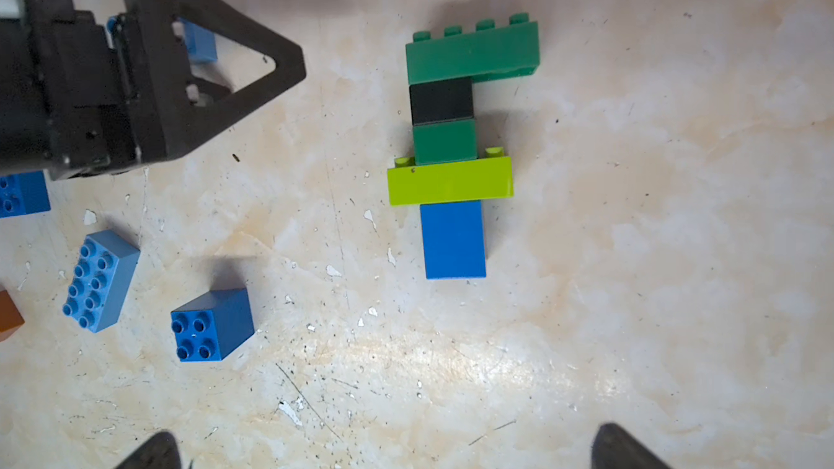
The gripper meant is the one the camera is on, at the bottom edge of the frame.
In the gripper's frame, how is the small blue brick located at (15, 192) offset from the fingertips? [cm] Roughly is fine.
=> left: 28, down: 4 and forward: 22
